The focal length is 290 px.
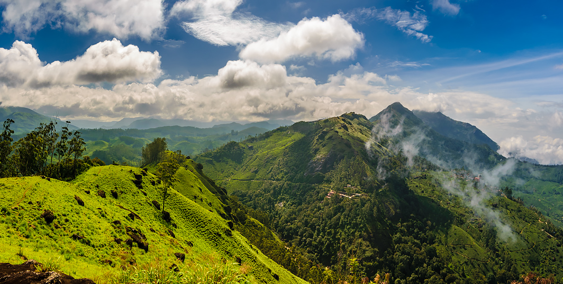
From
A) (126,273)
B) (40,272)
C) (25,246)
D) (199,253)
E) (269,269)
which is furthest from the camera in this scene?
(269,269)

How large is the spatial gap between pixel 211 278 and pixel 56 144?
8419cm

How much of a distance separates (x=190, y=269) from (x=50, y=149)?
85.0m

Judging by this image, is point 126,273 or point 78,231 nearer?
point 126,273

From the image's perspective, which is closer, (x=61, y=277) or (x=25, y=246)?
(x=61, y=277)

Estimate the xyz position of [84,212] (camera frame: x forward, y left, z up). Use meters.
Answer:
(44.22, 30.63, -11.21)

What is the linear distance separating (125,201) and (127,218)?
45.2 feet

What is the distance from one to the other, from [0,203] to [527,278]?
4754cm

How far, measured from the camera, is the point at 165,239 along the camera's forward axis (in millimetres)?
54414

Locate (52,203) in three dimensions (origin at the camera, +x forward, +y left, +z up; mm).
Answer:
(39700, 32121, -8819)

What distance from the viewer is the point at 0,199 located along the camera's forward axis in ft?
112

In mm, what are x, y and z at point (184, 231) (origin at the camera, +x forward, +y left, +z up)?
(67962, 23188, -21679)

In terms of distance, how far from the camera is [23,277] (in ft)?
24.8

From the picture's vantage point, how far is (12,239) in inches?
1070

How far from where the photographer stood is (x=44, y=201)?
128ft

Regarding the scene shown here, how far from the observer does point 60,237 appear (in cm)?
3255

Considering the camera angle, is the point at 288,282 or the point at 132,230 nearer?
the point at 132,230

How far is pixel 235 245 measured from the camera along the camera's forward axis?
75.4 meters

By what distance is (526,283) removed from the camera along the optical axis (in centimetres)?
1155

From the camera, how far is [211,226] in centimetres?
7627

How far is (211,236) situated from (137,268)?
67.2 metres

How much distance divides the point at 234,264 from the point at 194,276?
1675mm

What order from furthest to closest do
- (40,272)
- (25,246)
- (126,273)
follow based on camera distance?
(25,246) > (126,273) > (40,272)
